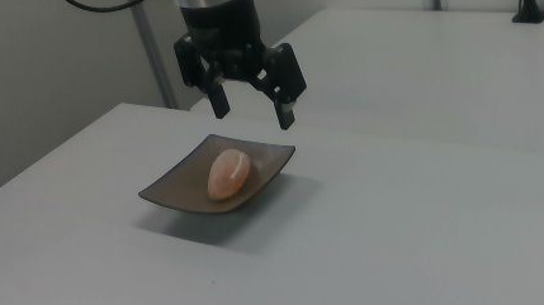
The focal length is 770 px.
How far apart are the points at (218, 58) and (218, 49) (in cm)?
4.1
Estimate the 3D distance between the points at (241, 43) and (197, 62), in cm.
10.5
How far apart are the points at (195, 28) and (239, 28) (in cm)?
4.4
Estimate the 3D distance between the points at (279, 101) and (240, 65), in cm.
5.8
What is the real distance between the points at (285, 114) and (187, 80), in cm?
12.8
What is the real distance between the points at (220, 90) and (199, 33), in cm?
12.1
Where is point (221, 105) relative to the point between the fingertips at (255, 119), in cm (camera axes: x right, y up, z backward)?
-4.2, 1.7, -0.9
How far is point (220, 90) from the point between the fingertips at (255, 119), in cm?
5.4
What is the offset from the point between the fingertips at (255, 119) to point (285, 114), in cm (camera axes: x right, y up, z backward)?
4.0, 0.3, 3.9
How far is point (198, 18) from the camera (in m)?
0.780
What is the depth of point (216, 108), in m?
0.904
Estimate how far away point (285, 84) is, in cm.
82.3
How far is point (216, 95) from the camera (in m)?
0.900
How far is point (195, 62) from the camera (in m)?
0.883
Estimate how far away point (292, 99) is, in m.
0.835
